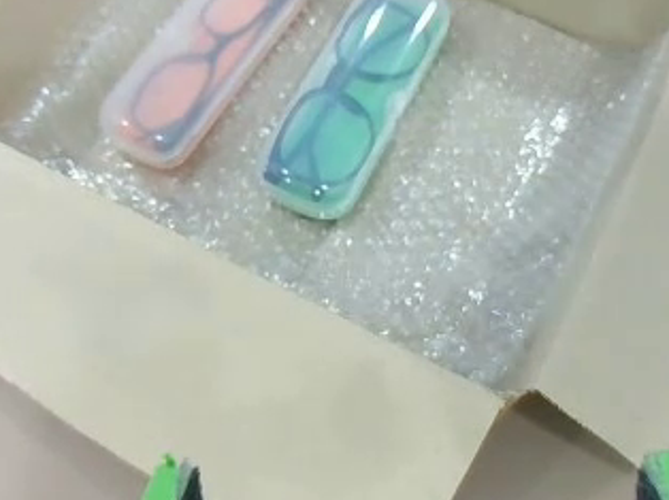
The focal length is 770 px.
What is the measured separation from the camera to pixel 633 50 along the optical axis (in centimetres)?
44.5

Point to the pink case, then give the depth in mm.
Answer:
[207,56], 452 mm

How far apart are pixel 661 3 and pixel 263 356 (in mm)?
298

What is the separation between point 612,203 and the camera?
330 mm

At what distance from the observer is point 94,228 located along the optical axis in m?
0.360

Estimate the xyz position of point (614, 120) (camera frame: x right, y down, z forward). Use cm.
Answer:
(15.7, -7.4, 41.1)

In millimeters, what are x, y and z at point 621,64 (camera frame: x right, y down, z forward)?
(176, -116, 447)

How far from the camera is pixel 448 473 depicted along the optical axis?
323 millimetres

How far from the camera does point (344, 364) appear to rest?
0.329 metres

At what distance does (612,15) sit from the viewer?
43.4cm

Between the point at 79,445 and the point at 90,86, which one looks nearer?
the point at 79,445

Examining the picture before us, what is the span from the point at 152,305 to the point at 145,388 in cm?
4.4

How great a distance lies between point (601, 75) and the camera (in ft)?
1.489

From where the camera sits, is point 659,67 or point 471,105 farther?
point 471,105

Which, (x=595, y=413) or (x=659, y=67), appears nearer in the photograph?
(x=595, y=413)

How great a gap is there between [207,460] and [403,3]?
0.288m

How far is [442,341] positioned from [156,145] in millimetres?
196

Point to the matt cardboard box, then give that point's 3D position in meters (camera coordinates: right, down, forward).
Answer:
(177, 360), at (-0.075, 0.052, 0.359)

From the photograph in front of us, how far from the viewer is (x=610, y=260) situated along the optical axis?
12.60 inches
